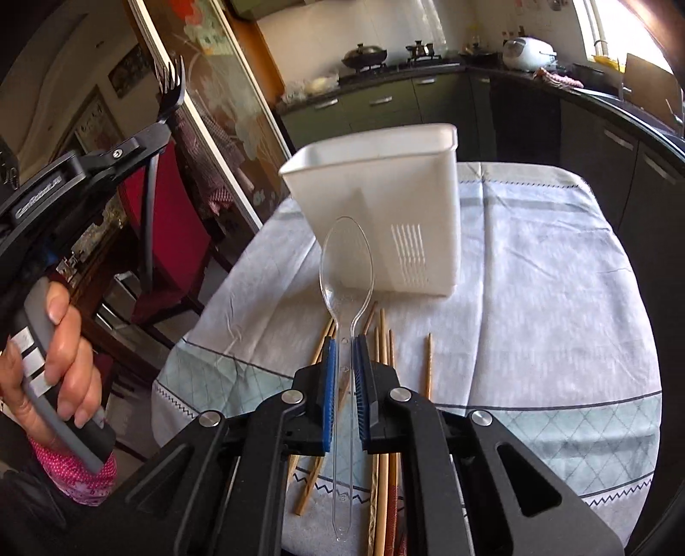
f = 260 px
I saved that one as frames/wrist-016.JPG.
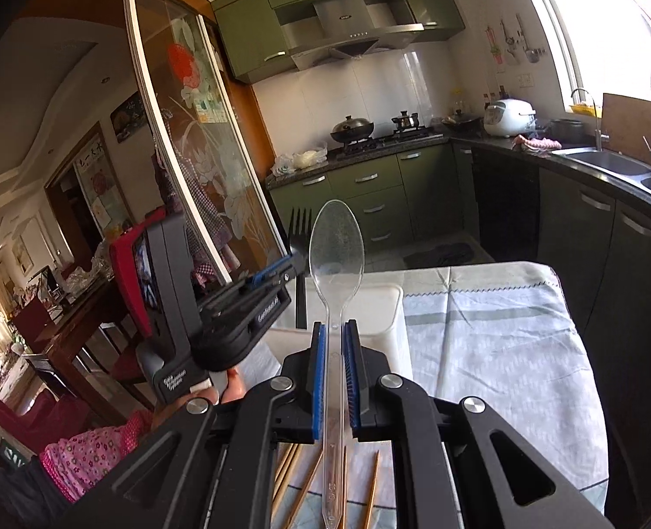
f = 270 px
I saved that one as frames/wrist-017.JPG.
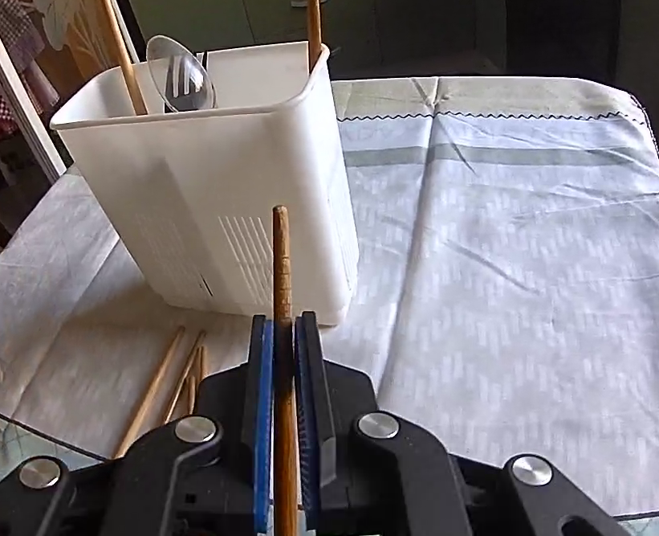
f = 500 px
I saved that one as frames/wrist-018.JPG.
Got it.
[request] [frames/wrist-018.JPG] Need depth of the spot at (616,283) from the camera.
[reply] Around 28.4 centimeters.
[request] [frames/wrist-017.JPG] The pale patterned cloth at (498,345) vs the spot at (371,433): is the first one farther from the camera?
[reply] Yes.
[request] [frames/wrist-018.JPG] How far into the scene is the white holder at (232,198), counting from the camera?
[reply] Around 22.9 centimeters.
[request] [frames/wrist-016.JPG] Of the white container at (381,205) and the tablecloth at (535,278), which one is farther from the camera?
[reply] The tablecloth.
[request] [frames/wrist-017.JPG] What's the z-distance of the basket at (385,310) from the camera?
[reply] Around 22.0 centimeters.
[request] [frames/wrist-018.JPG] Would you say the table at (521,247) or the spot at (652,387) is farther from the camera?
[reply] The table at (521,247).
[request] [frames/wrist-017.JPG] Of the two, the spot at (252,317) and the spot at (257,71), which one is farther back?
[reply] The spot at (257,71).
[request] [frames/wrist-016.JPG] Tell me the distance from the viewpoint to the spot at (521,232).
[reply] Around 27.2 centimeters.
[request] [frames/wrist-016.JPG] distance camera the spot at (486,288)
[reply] Around 24.4 centimeters.
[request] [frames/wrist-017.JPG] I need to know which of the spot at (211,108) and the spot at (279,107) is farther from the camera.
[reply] The spot at (279,107).
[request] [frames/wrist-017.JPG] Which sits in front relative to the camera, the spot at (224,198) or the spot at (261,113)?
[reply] The spot at (224,198).
